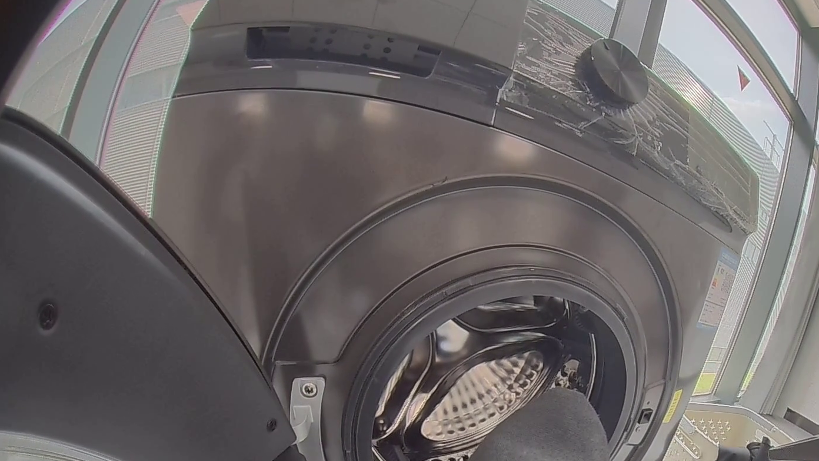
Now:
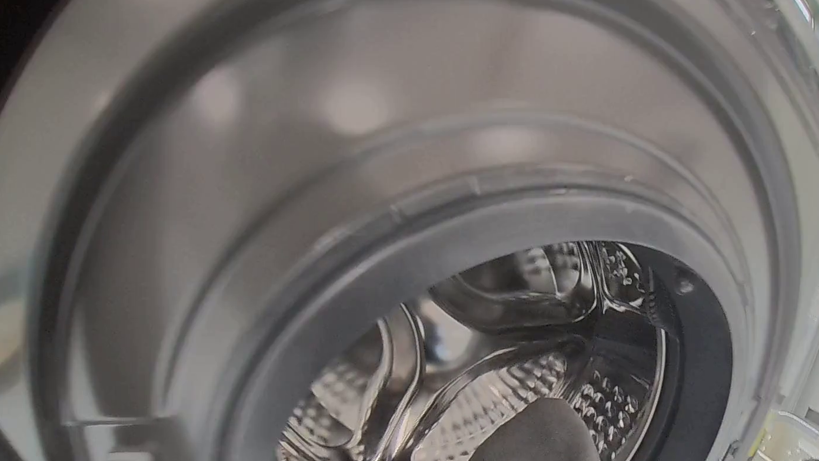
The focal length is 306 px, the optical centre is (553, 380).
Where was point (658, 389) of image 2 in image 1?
[592, 373]
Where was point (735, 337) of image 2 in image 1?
[619, 337]
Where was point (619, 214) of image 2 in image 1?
[530, 286]
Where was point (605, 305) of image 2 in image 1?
[569, 315]
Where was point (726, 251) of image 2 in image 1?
[603, 290]
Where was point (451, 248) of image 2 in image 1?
[463, 306]
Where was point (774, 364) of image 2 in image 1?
[670, 356]
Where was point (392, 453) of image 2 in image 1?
[406, 424]
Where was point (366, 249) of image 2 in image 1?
[435, 307]
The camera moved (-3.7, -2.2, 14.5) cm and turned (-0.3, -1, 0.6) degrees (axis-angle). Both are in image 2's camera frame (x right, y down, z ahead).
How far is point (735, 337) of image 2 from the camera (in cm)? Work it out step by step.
Same point in image 1: (619, 337)
Lens distortion: too large to triangulate
Depth ≈ 16.9 cm
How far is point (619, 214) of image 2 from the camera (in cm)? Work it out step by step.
Same point in image 1: (530, 286)
Lens distortion: too large to triangulate
Depth ≈ 9.1 cm
